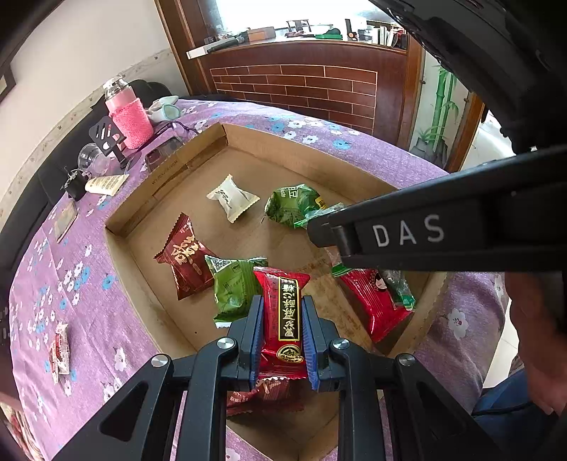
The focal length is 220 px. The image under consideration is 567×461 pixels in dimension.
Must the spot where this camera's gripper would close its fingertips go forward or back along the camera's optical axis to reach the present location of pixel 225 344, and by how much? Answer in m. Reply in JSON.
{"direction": "back", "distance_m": 0.054}

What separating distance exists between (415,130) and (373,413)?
1.07 meters

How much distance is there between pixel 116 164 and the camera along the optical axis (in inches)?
14.89

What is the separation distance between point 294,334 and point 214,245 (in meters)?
0.13

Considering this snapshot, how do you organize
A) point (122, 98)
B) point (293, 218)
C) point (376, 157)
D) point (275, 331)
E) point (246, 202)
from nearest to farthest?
1. point (275, 331)
2. point (293, 218)
3. point (246, 202)
4. point (376, 157)
5. point (122, 98)

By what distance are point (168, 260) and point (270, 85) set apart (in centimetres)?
100.2

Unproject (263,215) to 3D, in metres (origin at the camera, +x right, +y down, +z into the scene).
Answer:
(-0.016, -0.028, 0.207)

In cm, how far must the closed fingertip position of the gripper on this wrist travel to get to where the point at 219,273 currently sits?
4.8

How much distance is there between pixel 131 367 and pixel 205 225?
0.17 m

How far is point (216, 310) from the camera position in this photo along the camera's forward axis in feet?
0.55

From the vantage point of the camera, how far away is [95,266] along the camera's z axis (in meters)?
0.23

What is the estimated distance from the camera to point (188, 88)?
1.23 metres

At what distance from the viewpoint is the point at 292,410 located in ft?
0.37

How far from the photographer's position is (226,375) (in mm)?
65

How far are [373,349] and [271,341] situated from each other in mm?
78

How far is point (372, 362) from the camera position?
70 mm

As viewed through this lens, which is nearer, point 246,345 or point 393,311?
point 246,345

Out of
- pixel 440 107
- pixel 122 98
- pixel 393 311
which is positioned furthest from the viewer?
pixel 440 107

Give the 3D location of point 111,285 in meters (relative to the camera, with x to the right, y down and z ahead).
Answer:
(-0.210, 0.051, 0.208)

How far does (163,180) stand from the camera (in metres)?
0.24

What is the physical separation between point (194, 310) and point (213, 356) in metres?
0.12

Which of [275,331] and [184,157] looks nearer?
[275,331]

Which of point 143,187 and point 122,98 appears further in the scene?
point 122,98

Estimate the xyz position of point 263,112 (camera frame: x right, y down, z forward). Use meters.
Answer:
(-0.029, -0.221, 0.317)

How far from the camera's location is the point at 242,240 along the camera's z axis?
19.7 centimetres

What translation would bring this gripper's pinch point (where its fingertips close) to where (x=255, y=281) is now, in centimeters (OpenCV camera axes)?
(-1.7, -0.9, 1.6)

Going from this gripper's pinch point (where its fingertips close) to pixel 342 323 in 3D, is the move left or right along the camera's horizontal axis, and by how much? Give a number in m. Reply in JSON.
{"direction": "right", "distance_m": 0.043}
